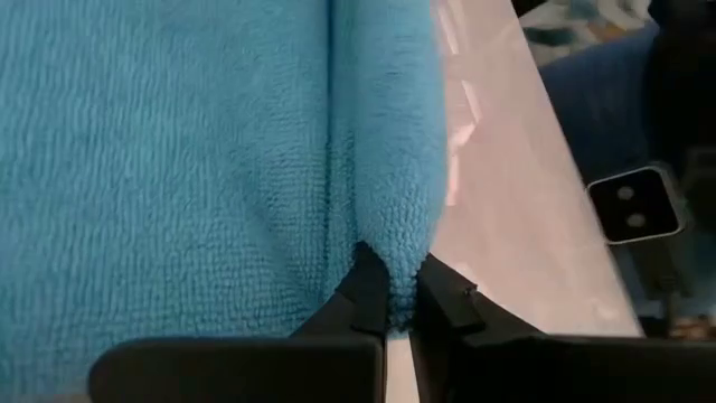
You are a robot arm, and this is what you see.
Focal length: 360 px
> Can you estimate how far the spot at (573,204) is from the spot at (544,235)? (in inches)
The 3D distance between the spot at (544,235) and the spot at (573,204) comes to 2.0 inches.
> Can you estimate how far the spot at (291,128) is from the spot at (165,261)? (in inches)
The 3D distance between the spot at (165,261) and the spot at (291,128) comes to 2.3 inches.
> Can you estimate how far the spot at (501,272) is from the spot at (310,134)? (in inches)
The 3D distance between the spot at (310,134) and the spot at (501,272) comes to 4.4 inches.
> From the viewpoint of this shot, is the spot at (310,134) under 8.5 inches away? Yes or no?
Yes.
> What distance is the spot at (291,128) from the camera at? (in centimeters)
Relative to the camera, the spot at (291,128) sits at a depth of 12.5 centimeters.
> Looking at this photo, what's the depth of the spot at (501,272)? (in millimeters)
In this image, the depth of the spot at (501,272) is roughly 173 millimeters.
